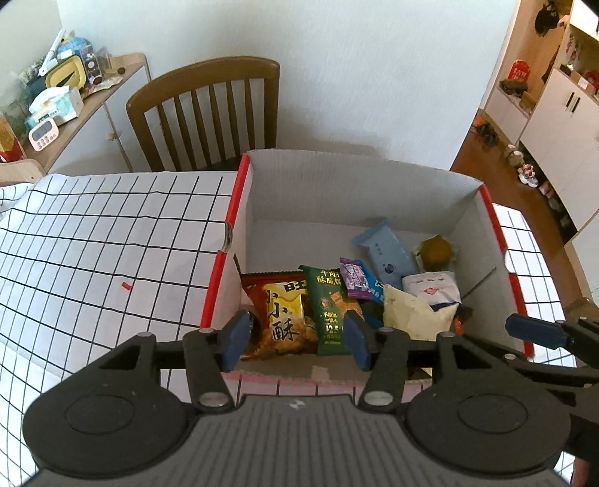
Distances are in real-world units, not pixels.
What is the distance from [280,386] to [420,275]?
190 mm

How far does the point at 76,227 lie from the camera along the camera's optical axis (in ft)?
1.123

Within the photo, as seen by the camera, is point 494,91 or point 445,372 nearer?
point 445,372

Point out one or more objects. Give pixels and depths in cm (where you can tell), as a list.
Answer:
- cluttered sideboard (89, 105): 53.0 cm
- checked tablecloth (93, 232): 33.9 cm
- wooden dining chair (210, 112): 76.6 cm
- hallway cabinets (553, 112)

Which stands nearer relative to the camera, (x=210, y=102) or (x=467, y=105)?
(x=210, y=102)

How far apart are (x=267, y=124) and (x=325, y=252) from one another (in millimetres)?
670

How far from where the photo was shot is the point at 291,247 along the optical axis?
33.8cm

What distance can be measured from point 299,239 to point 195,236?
0.133 meters

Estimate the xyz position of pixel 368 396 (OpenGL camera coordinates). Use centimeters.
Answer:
(1.8, -3.6, -6.1)

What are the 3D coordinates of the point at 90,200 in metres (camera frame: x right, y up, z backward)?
(-0.346, 0.083, -0.373)

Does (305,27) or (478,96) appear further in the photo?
(478,96)

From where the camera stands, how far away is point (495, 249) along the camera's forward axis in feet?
0.795

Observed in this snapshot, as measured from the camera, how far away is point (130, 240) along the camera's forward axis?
0.336 meters

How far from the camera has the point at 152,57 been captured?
715 mm

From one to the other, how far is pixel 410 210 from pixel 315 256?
5.19 inches

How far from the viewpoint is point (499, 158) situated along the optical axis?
1809 millimetres

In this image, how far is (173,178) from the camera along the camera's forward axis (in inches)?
15.75

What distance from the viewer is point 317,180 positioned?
0.983ft
